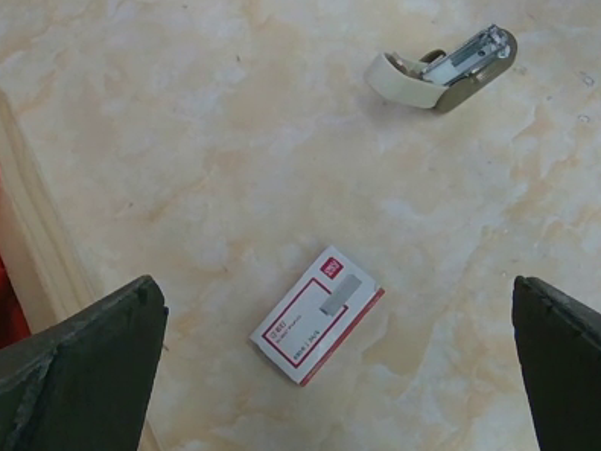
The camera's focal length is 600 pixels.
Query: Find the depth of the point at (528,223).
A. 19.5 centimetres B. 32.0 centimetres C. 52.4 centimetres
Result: B
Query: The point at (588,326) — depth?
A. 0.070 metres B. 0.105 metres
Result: B
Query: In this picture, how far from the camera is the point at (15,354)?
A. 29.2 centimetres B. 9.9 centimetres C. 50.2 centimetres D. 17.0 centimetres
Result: B
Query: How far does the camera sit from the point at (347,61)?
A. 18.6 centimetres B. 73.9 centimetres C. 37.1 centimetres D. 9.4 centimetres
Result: C
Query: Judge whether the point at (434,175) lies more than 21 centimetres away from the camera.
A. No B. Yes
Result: B
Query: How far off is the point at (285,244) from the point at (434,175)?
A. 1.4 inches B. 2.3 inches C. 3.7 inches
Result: C
